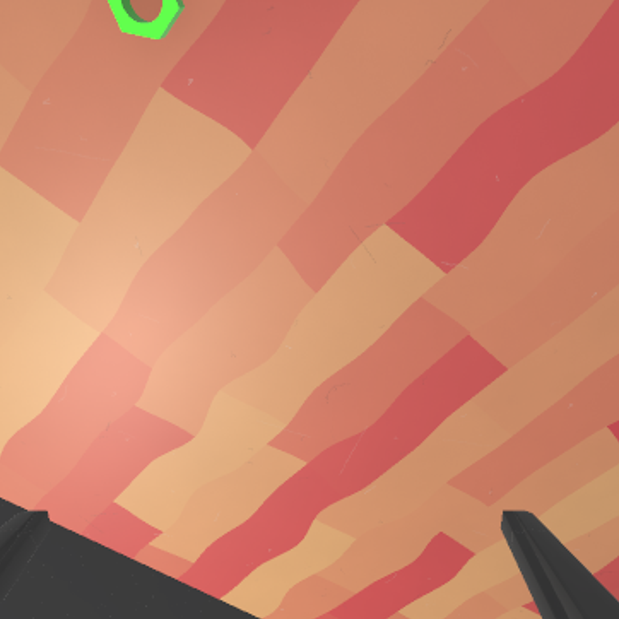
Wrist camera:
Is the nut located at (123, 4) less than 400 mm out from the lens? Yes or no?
yes

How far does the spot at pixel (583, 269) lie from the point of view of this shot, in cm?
23

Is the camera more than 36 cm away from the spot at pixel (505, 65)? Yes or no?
no

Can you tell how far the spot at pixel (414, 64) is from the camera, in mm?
188

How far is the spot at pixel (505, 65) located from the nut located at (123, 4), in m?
0.12

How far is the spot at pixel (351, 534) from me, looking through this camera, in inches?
12

